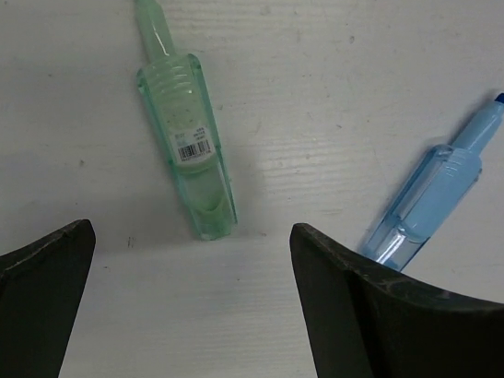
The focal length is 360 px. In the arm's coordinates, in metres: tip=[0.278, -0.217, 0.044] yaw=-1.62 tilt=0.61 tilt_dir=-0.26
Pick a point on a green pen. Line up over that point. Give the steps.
Green pen: pixel (171, 84)
Spot straight below the gripper: (186, 213)
Error right in the picture ~ -0.006 m
Error up in the picture ~ 0.058 m
Picture right, in the arm's axes = (cos(yaw), sin(yaw)) = (cos(-1.62), sin(-1.62)) = (-0.049, -0.999)
Picture up, in the arm's axes = (-sin(yaw), cos(yaw)) = (0.999, -0.049)
Move = error right * picture right + error up * picture up = -0.006 * (-0.049, -0.999) + 0.058 * (0.999, -0.049) = (0.058, 0.003) m
New position = tip + move = (0.278, -0.217) + (0.058, 0.003) = (0.336, -0.214) m
Length of the move = sqrt(0.058**2 + 0.003**2) = 0.058 m
Lined up already (within 0.02 m)? 0.058 >= 0.02, so no
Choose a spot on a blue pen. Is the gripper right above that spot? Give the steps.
Blue pen: pixel (448, 171)
Spot straight below the gripper: (186, 213)
Error right in the picture ~ 0.125 m
Error up in the picture ~ 0.018 m
Picture right, in the arm's axes = (cos(yaw), sin(yaw)) = (cos(-1.62), sin(-1.62)) = (-0.049, -0.999)
Picture up, in the arm's axes = (-sin(yaw), cos(yaw)) = (0.999, -0.049)
Move = error right * picture right + error up * picture up = 0.125 * (-0.049, -0.999) + 0.018 * (0.999, -0.049) = (0.012, -0.126) m
New position = tip + move = (0.278, -0.217) + (0.012, -0.126) = (0.290, -0.343) m
Length of the move = sqrt(0.012**2 + (-0.126)**2) = 0.127 m
Lined up (within 0.02 m)? 0.127 >= 0.02, so no
